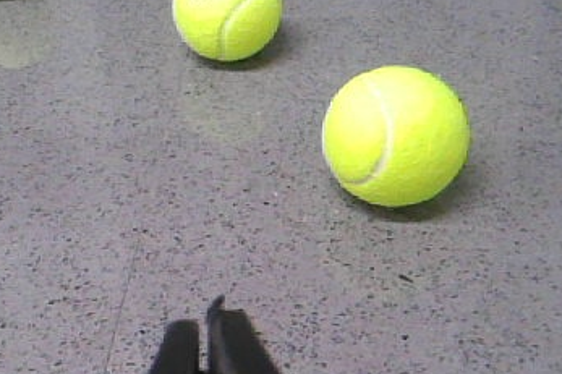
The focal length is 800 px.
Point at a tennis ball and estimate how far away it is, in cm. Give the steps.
Location: (395, 127)
Opposite edges: (323, 136), (470, 136)
Size in the image = 470 − 323 = 147 px
Physical size ≈ 6.6 cm
Distance from the camera = focal length × physical size ÷ size in the image = 800 × 6.6 ÷ 147 = 35.9 cm
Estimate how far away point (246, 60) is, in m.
0.509
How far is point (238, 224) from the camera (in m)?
0.384
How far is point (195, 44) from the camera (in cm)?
49.1
